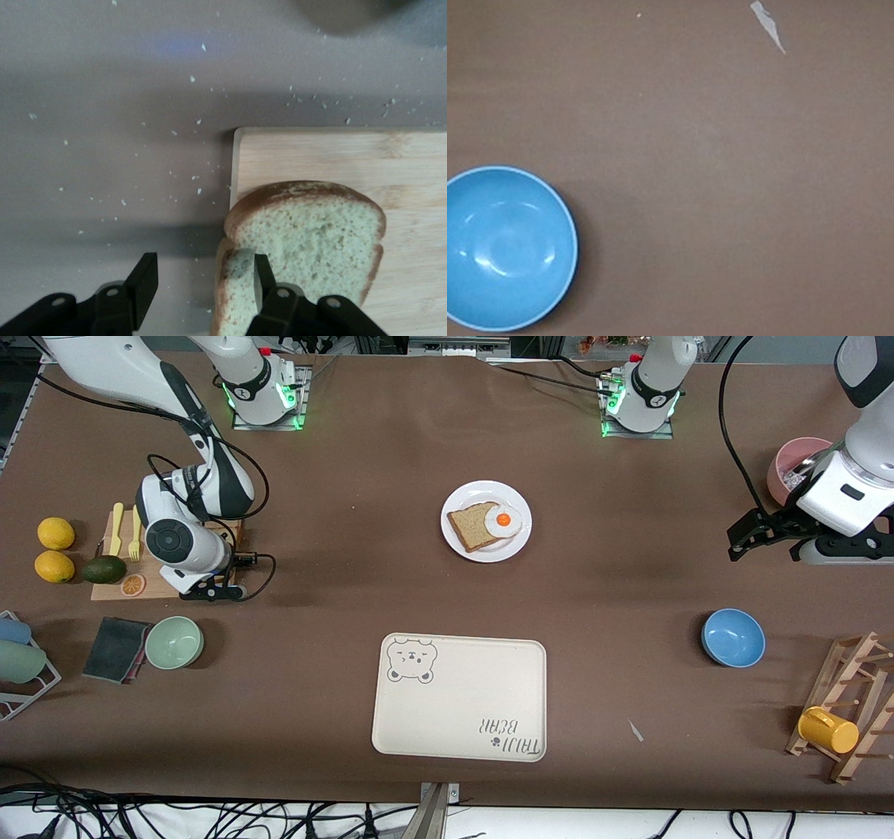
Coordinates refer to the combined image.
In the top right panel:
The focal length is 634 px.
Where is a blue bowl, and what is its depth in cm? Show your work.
Pixel: (493, 247)
Opposite edges: (496, 167), (496, 332)
Apparent size = 332 − 167 = 165 px
Real size ≈ 13.6 cm
Depth = focal length × real size ÷ apparent size = 634 × 13.6 ÷ 165 = 52.3 cm
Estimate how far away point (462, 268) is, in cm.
54.2
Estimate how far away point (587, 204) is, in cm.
56.1
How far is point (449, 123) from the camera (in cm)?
56.6
